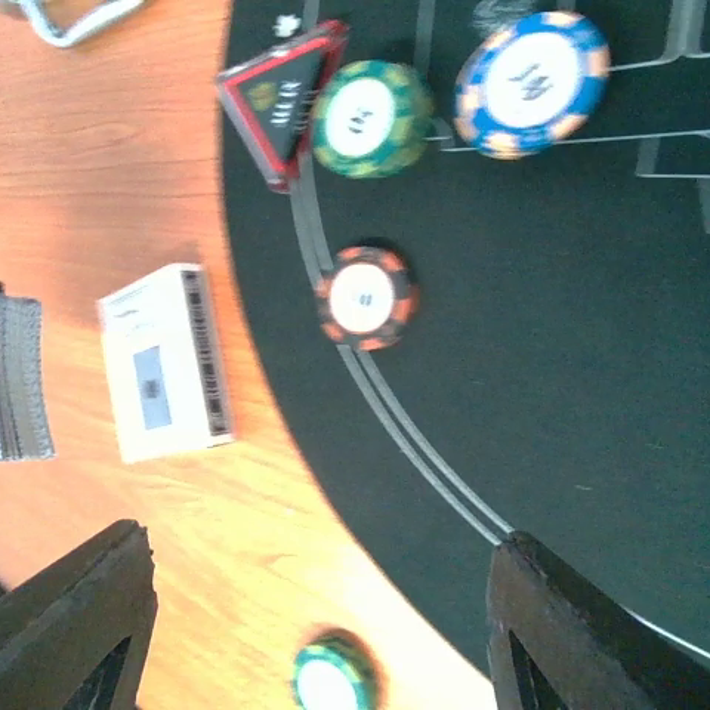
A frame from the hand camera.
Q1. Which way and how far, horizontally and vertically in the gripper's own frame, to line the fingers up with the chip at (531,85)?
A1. Move 6.1cm right and 7.0cm up.

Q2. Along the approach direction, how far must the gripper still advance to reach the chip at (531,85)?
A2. Still 12.3cm.

